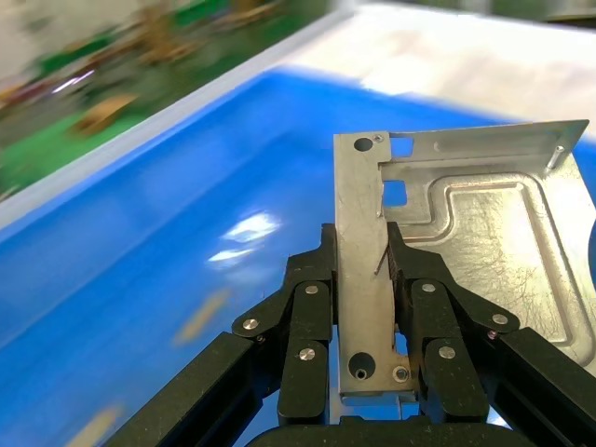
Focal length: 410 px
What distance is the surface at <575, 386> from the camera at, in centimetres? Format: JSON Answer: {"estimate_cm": 8.0}
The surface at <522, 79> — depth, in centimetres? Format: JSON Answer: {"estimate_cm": 46.4}
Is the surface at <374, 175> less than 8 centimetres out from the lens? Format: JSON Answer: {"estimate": false}
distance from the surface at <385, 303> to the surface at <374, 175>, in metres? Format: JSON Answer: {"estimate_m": 0.058}
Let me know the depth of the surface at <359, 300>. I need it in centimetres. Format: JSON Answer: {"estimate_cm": 14.8}
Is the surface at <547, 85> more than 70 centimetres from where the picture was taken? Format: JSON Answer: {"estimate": false}
